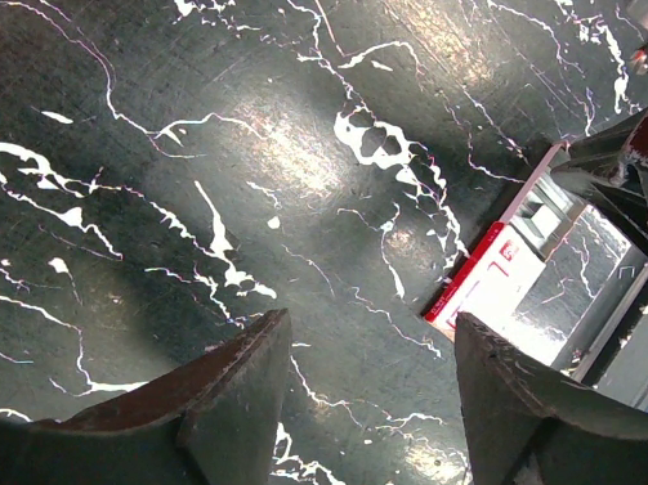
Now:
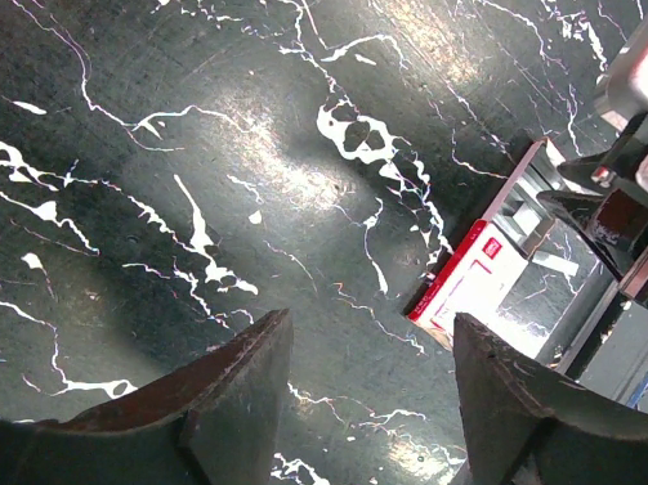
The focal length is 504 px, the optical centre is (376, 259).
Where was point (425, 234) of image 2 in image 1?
[442, 238]
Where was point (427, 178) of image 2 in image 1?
[443, 182]
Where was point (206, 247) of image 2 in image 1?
[226, 252]
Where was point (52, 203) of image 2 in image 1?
[77, 210]
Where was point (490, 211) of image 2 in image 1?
[507, 214]
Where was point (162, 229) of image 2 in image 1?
[183, 234]
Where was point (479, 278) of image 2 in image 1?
[496, 280]
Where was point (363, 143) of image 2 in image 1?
[380, 148]
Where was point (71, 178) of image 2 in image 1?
[96, 185]
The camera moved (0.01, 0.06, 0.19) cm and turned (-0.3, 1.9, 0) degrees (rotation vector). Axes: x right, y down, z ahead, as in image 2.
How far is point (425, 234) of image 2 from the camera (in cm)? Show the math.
Match in image 1: (442, 238)
Lens distortion: small
Corrected for the turn = (442, 238) rotated by (0.3, -1.9, 0) degrees = (425, 235)
Disparity in y = 235 - 234 = 1 px, too small to triangulate
Estimated depth ≈ 27.1 cm
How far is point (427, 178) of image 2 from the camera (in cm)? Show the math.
Match in image 1: (443, 182)
Lens distortion: small
Corrected for the turn = (443, 182) rotated by (0.3, -1.9, 0) degrees = (426, 180)
Disparity in y = 180 - 178 = 2 px, too small to triangulate
Estimated depth ≈ 26.5 cm
